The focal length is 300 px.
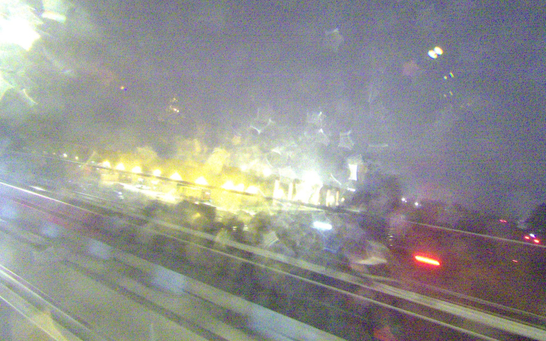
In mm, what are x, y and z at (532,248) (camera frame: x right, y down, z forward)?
(3296, 956, 3870)

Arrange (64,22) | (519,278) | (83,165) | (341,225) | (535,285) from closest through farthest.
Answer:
1. (64,22)
2. (341,225)
3. (83,165)
4. (535,285)
5. (519,278)

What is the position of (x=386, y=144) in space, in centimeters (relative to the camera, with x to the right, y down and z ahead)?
(144, -31, 385)

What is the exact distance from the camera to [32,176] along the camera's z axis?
1010 cm

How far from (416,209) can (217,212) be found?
13.3 feet

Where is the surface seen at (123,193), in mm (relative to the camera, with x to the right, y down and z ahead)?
(-3950, 583, 7964)

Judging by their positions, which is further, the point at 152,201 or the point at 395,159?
the point at 152,201

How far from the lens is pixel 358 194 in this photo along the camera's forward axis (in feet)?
12.0

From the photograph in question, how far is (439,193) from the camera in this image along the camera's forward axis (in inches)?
137

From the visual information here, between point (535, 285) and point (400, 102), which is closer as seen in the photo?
point (400, 102)

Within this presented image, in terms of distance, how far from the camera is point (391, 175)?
3.81m

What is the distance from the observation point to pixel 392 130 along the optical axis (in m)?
3.70

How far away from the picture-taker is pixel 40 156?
10.0 metres

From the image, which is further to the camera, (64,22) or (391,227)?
(391,227)

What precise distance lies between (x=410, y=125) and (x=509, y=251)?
2.16m

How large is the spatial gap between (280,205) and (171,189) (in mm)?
2922

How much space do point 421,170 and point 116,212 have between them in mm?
7100

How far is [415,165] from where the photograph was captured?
11.9 feet

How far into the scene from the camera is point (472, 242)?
4.17 meters

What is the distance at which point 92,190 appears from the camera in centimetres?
857

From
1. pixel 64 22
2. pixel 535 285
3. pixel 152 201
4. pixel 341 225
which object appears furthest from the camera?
pixel 535 285

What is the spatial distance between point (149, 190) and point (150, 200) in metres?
0.23

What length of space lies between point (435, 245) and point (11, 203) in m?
6.36
